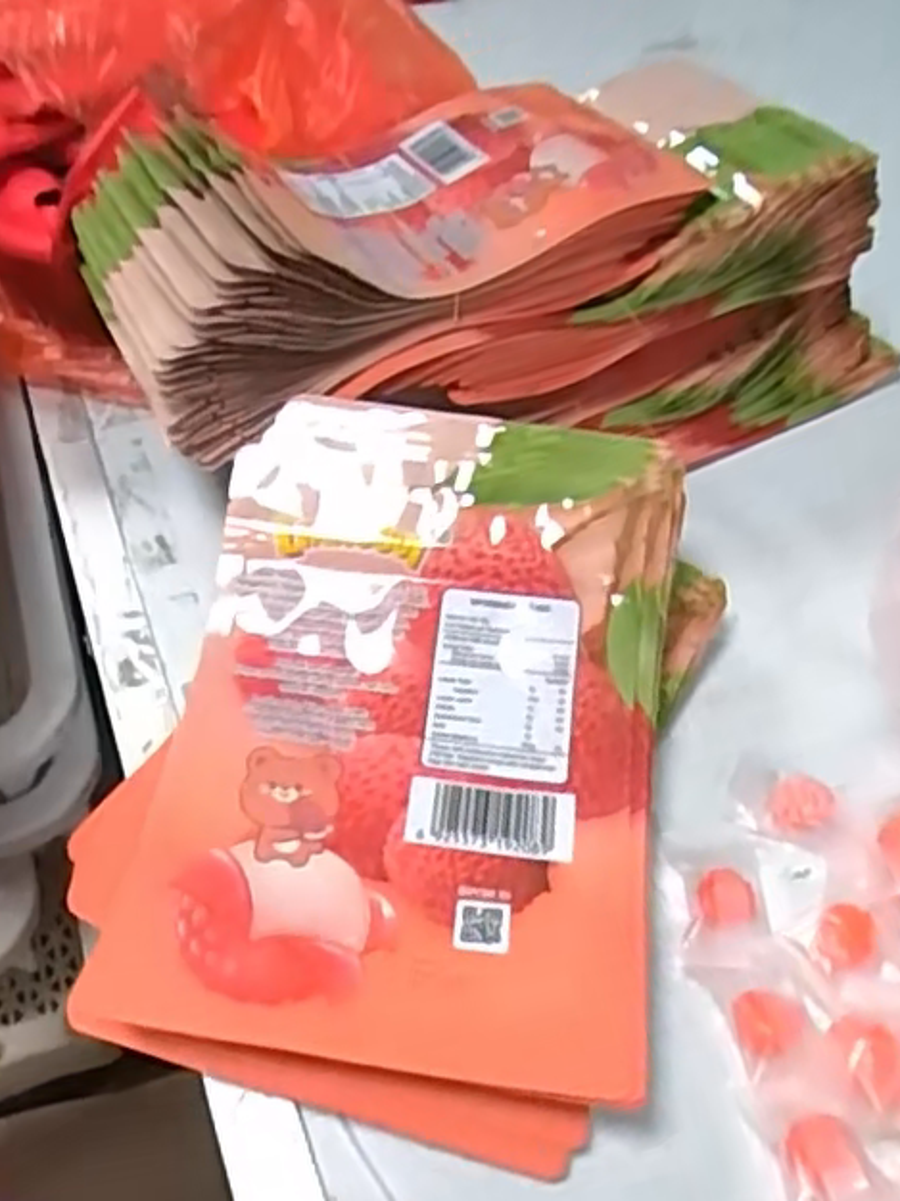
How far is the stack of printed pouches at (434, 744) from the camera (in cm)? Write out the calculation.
Edge pixels: (454, 414), (341, 1117)
True size ≈ 24.6 cm
Apparent size = √((454 − 341)² + (1117 − 414)²) = 712 px
Focal length ≈ 1110 px
Distance = focal length × true size ÷ apparent size = 1110 × 24.6 ÷ 712 = 38.4 cm
